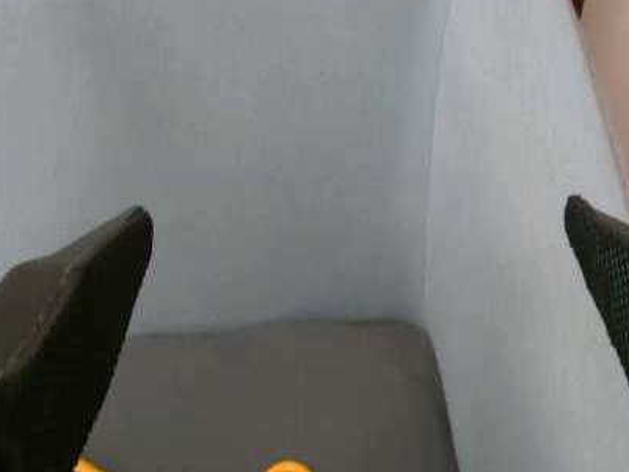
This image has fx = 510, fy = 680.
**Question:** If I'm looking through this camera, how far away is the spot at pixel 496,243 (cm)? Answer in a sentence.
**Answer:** The camera sees the spot at pixel 496,243 at a depth of 39.9 centimetres.

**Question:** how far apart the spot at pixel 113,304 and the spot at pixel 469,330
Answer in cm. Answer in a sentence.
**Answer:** Taking depth into account, the spot at pixel 113,304 and the spot at pixel 469,330 are 41.0 centimetres apart.

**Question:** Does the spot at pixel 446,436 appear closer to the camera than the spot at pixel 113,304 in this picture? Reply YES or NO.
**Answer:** NO

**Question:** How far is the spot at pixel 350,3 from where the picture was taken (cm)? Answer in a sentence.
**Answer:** Along the camera's viewing axis, the spot at pixel 350,3 is 46.9 centimetres out.

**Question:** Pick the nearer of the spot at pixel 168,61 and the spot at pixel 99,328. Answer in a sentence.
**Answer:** Between the spot at pixel 168,61 and the spot at pixel 99,328, the one more in the foreground is the spot at pixel 99,328.

